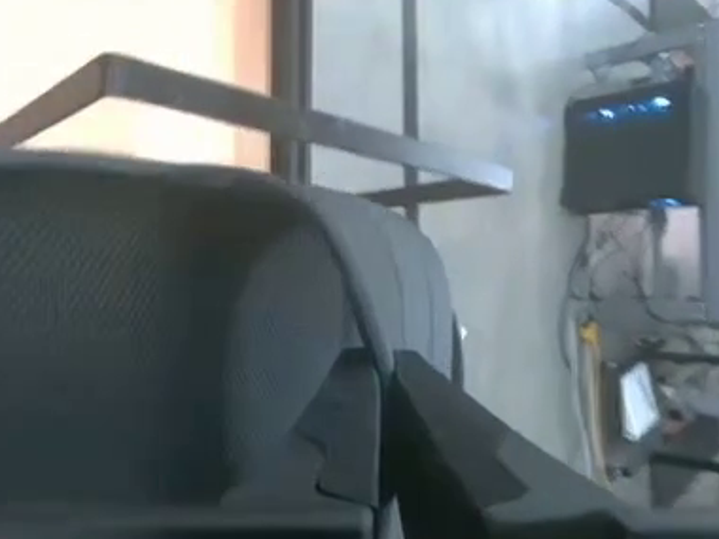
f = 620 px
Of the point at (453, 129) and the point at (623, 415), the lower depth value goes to the point at (453, 129).
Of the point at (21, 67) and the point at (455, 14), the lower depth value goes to the point at (21, 67).
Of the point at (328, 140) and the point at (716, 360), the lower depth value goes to the point at (328, 140).
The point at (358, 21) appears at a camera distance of 1.80 m.
